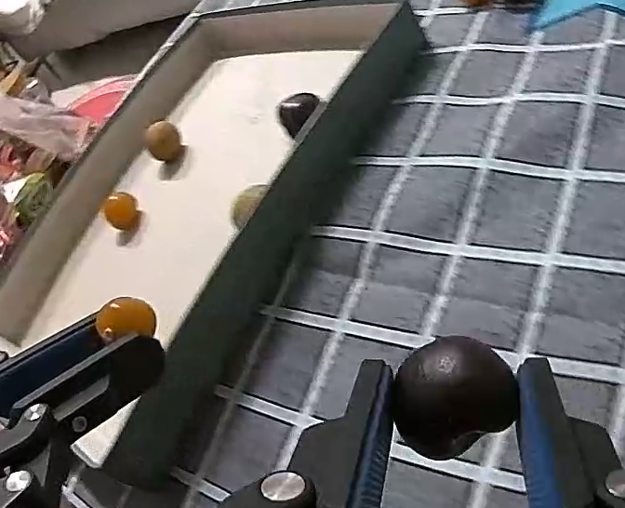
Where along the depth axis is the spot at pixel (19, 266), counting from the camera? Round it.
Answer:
approx. 15 inches
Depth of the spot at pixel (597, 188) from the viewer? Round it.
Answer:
approx. 8 inches
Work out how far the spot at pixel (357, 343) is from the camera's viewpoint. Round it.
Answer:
approx. 9 inches
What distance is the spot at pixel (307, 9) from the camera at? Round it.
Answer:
approx. 14 inches
